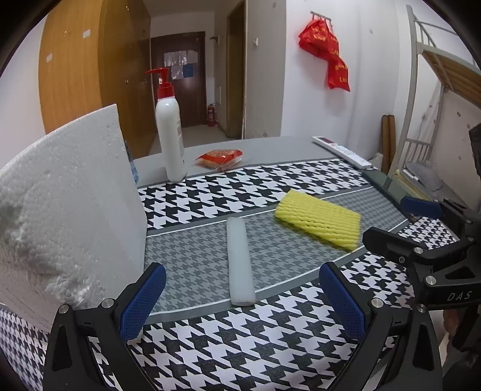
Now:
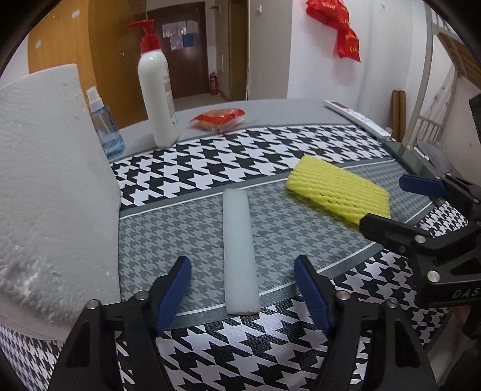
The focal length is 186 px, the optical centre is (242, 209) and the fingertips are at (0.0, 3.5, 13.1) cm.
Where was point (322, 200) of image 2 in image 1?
[301, 224]
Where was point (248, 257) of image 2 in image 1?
[246, 266]
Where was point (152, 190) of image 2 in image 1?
[168, 216]
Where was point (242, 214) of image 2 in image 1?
[241, 236]
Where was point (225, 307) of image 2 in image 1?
[230, 300]
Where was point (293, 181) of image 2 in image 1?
[280, 211]
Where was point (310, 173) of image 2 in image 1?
[293, 205]
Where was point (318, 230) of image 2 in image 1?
[299, 247]
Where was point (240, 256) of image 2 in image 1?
[240, 264]
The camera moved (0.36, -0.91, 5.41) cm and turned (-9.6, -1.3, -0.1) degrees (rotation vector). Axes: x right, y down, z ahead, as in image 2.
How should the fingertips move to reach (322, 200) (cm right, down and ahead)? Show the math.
Match in image 1: (301, 224)
Lens distortion: too large to triangulate
Depth: about 15.8 cm
Right of the camera: about 7.3 cm
Down from the camera: about -0.8 cm
From the fingertips = (right, down, depth) - fingertips = (7.3, -0.8, 15.8) - (0.0, 3.5, 13.1) = (7.3, -4.3, 2.7) cm
Would closing now pinch that exact spot? no
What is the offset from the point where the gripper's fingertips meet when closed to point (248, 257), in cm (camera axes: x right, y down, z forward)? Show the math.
Match in image 1: (246, 266)
Lens distortion: small
Corrected for the turn = (246, 266) rotated by (9.6, 1.3, 0.1) degrees = (250, 233)
Disparity in y = 233 - 257 = -24 px
Pixels from centre = 233 - 209 = 24 px
Depth = (focal length * move down - pixels from centre * move ahead) / disparity = (186 * (-0.91) - 24 * 5.41) / (-24) = (-169.26 - 129.84) / (-24) = -299.1 / (-24) = 12.5 cm
Right of the camera = (x - centre x) * depth / focal length = (248 - 242) * 12.5 / 186 = 0.4 cm
Down from the camera = (y - centre y) * depth / focal length = (257 - 209) * 12.5 / 186 = 3.2 cm
From the fingertips = (right, down, depth) - fingertips = (0.4, 3.2, 12.5) - (0.0, 3.5, 13.1) = (0.4, -0.3, -0.6) cm
Would closing now pinch that exact spot? yes
